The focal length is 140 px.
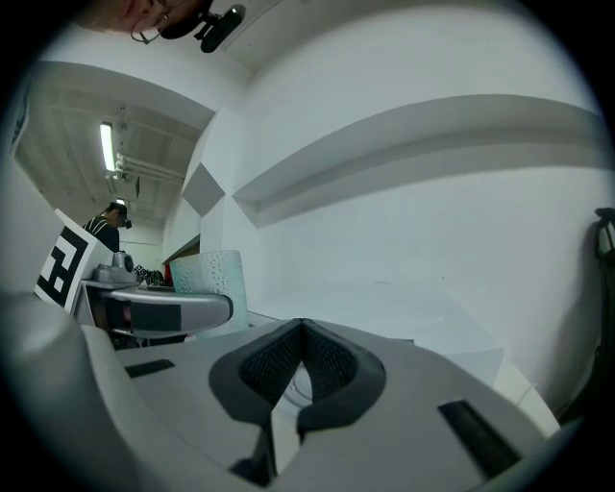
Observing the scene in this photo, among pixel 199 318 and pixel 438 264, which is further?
pixel 438 264

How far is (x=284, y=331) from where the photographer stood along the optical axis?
8.9 centimetres

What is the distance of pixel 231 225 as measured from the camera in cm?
64.1

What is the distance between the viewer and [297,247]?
0.58m

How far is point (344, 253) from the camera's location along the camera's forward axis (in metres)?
0.47

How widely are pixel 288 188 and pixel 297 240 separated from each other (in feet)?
0.82

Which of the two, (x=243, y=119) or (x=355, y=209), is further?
(x=243, y=119)

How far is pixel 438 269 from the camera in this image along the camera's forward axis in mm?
313

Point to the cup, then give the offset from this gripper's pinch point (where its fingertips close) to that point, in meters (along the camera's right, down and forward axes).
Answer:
(209, 288), offset (-0.077, -0.016, 0.003)

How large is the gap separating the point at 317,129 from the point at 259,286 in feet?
2.31

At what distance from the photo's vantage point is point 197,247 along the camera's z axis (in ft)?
4.60

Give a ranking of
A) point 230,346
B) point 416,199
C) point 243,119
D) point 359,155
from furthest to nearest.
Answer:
point 243,119, point 359,155, point 416,199, point 230,346

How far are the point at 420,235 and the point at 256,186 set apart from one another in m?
0.65

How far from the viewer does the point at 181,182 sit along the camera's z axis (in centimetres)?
202.7

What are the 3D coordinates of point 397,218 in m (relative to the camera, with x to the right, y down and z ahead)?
(0.267, -0.080, 0.388)

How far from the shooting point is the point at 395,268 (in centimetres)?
38.1

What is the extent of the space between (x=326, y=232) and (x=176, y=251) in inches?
88.55

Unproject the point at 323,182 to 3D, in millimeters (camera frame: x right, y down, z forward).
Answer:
(62, -248, 538)
